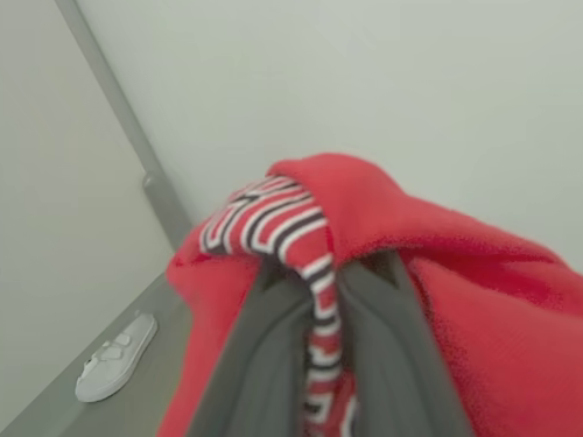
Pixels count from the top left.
[request] Please report the distance between the lens and point (15, 344). Measure in centimeters.
[reply] Approx. 80.8 cm
[request] Depth estimate for point (144, 219), please. Measure in centimeters.
[reply] Approx. 95.2 cm
[request] Can you tell how far point (11, 141) is from the camera in centimeters?
[reply] Approx. 78.0 cm
[request] Can you tell how far point (117, 252) is from the camera in centimeters?
[reply] Approx. 91.9 cm
[request] Quick sanity check: point (61, 15) more than 40 cm out from the camera? Answer yes or no.
[reply] Yes
